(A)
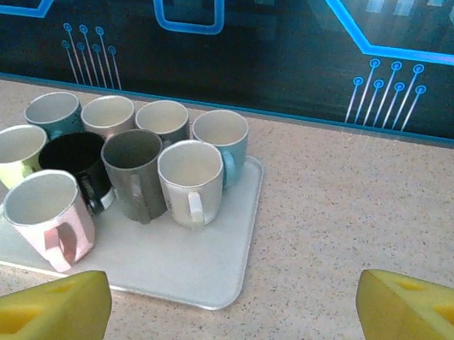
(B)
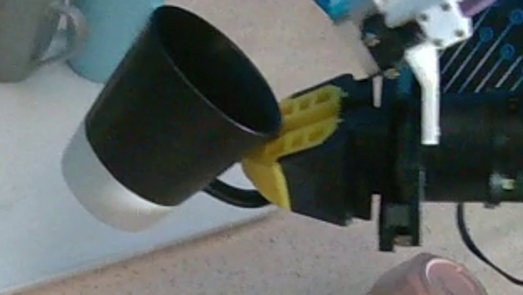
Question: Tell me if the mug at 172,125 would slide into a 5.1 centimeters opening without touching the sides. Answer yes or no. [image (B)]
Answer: No

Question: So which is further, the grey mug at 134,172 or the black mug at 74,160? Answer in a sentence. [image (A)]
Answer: As for the grey mug at 134,172 and the black mug at 74,160, the farther away is the black mug.

